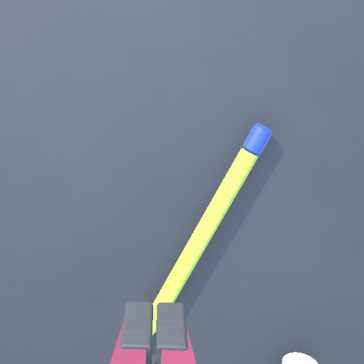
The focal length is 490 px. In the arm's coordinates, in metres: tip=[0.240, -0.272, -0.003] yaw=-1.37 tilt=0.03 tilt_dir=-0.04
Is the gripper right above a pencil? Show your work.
Pencil: pixel (213, 215)
Spot straight below the gripper: (155, 249)
Offset right in the picture: about 0.022 m
Offset up in the picture: about 0.018 m
Picture right, in the arm's axes = (cos(yaw), sin(yaw)) = (cos(-1.37), sin(-1.37)) = (0.199, -0.980)
Picture up, in the arm's axes = (-sin(yaw), cos(yaw)) = (0.980, 0.199)
Move = offset right * picture right + offset up * picture up = 0.022 * (0.199, -0.980) + 0.018 * (0.980, 0.199) = (0.022, -0.018) m
New position = tip + move = (0.240, -0.272) + (0.022, -0.018) = (0.262, -0.290) m
Distance to move = sqrt(0.022^2 + (-0.018)^2) = 0.028 m
Lined up (within 0.02 m)? 0.028 >= 0.02, so no
